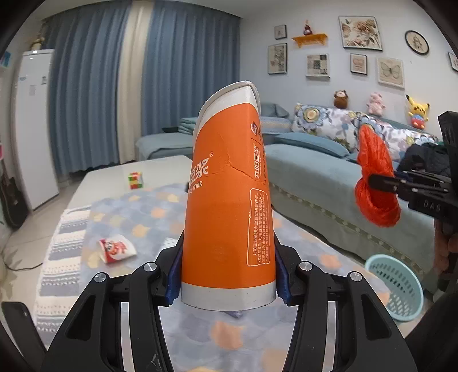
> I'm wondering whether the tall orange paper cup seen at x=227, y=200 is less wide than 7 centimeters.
yep
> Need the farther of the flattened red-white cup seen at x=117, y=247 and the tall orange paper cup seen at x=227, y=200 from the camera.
the flattened red-white cup
